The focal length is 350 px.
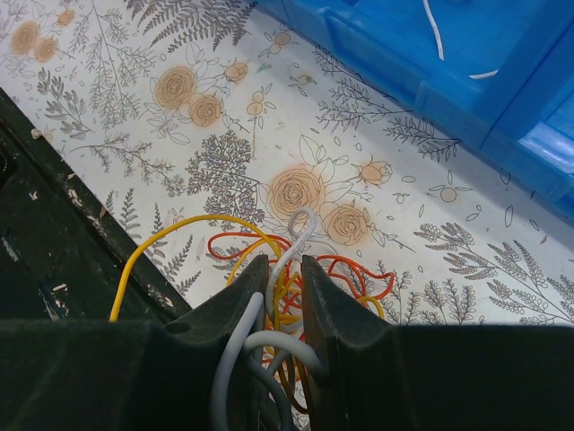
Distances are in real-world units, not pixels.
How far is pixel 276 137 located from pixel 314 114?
0.104 feet

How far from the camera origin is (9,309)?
29.7 cm

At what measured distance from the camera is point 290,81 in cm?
26.4

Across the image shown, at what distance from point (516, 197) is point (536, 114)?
7.0 centimetres

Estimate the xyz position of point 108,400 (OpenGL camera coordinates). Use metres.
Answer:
(-0.015, -0.016, -0.030)

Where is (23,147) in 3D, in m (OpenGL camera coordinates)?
(-0.260, 0.071, -0.343)

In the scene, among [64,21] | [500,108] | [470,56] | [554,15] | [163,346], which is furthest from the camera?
[64,21]

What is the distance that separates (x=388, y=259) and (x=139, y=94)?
0.25 meters

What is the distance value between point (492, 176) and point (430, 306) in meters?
0.09

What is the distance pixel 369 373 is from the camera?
4.8 cm

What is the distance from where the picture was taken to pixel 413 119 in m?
0.23

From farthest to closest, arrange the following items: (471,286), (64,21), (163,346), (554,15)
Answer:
(64,21) > (471,286) > (554,15) > (163,346)

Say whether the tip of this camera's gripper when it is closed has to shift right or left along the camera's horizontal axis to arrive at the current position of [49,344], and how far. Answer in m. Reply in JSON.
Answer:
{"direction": "left", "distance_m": 0.021}

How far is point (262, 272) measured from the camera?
130 millimetres

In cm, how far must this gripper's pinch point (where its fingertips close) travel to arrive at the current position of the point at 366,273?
8.7

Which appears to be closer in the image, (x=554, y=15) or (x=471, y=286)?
(x=554, y=15)

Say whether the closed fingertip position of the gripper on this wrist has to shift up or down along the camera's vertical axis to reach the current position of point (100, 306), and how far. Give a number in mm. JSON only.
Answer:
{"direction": "down", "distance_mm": 50}

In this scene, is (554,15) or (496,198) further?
(496,198)

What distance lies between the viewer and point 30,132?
1.131 ft

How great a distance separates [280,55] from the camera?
10.68 inches

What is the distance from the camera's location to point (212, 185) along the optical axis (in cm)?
26.5

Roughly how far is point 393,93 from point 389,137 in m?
0.03

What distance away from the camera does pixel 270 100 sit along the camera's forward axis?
26.6cm

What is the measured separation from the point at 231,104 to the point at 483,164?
18.3 cm

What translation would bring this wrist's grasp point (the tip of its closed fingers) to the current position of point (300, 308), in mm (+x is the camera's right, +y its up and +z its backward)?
(9, -37, -74)

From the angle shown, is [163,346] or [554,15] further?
[554,15]

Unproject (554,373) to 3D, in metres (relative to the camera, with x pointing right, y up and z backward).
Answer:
(0.024, -0.014, -0.031)
